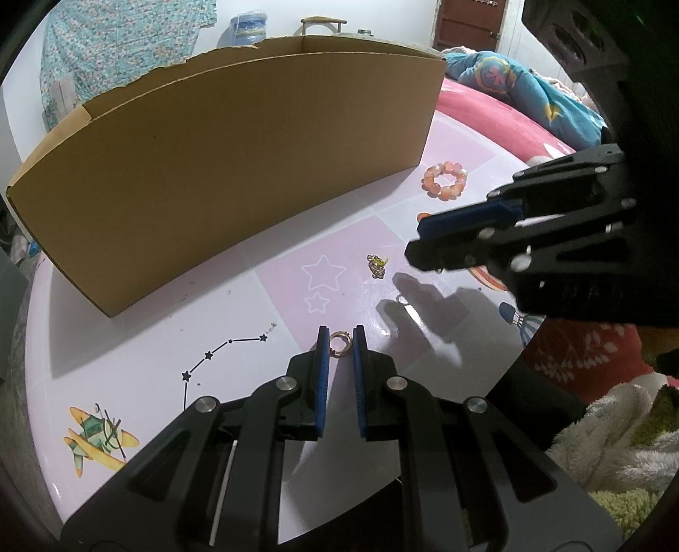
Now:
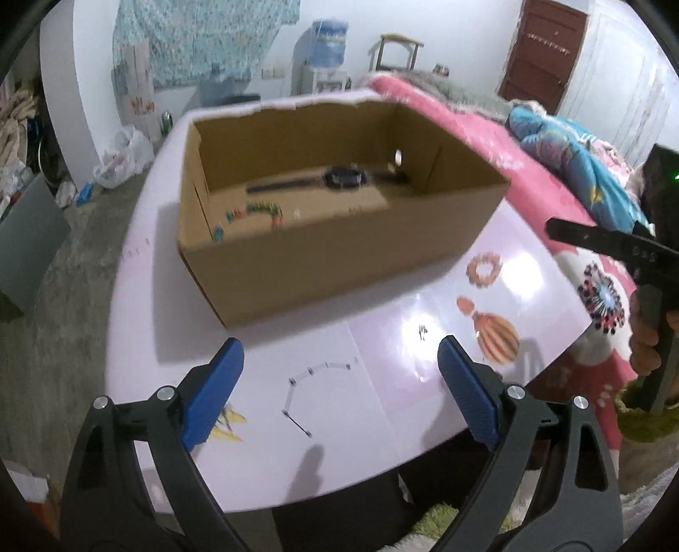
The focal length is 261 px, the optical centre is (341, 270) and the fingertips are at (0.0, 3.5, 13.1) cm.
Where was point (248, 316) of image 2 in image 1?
[130, 292]
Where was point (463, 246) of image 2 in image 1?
[409, 152]
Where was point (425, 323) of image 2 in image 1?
[376, 251]
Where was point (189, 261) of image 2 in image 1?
[19, 209]
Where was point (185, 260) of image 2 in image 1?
[16, 209]
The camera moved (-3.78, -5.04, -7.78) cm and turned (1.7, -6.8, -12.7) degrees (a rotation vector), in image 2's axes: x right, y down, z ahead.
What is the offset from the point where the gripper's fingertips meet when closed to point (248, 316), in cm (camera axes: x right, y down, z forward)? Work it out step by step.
Same point in image 1: (130, 292)
Lens distortion: too large to triangulate
Depth by eye ≈ 20.8 cm
Right of the camera ≈ -7.9 cm
Down from the camera ≈ 3.9 cm
Offset = (right, down, depth) - fingertips = (-7.9, 3.9, 20.8) - (0.0, 3.5, 13.1) = (-7.9, 0.4, 7.7) cm
Would closing now pinch that exact spot? no
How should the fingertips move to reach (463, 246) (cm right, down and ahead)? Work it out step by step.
Same point in image 1: (409, 152)
Lens distortion: too large to triangulate
Depth by eye ≈ 28.5 cm
Right of the camera ≈ 14.5 cm
Down from the camera ≈ -2.9 cm
Offset = (right, down, depth) - fingertips = (14.5, -2.9, 28.5) - (0.0, 3.5, 13.1) = (14.5, -6.4, 15.4) cm
Would closing now pinch that exact spot? no
